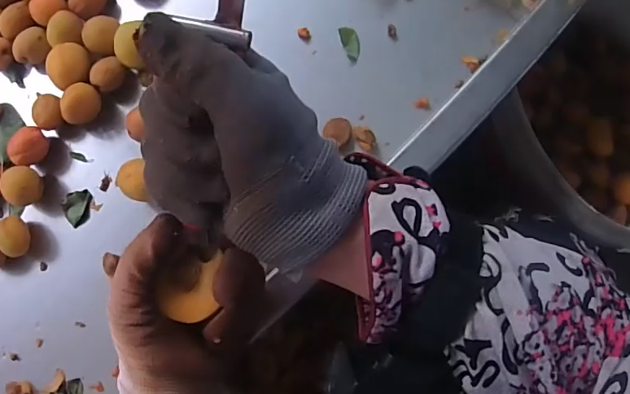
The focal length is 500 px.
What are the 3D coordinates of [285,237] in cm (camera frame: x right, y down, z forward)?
(-1.3, 1.8, 21.9)

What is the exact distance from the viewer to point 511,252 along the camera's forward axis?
23.0 cm

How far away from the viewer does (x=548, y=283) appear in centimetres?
22.8

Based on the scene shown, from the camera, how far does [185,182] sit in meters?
0.214

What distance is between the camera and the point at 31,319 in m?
0.392

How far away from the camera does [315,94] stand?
0.405m

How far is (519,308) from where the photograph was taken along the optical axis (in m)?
0.216

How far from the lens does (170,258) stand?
24.9cm

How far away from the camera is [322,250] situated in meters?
0.217

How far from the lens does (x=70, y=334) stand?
15.20 inches
